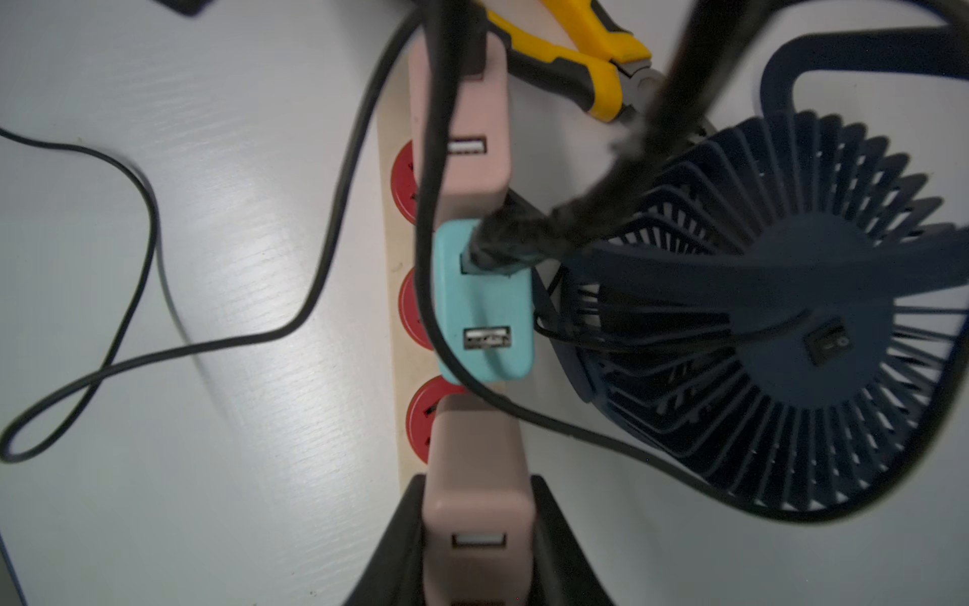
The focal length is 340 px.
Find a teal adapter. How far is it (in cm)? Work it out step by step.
Pixel: (482, 304)
Edges: (434, 302), (531, 298)
Size in pixels = sqrt((531 - 434)^2 + (302 - 298)^2) = 97 px
True size ≈ 2.5 cm
Depth = focal length * true size / size in pixels = 340 * 2.5 / 97 = 8.8 cm
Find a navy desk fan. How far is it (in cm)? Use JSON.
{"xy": [768, 362], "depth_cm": 11.0}
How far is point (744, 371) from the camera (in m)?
0.109
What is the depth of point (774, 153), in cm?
11.3
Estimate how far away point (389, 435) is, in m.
0.163
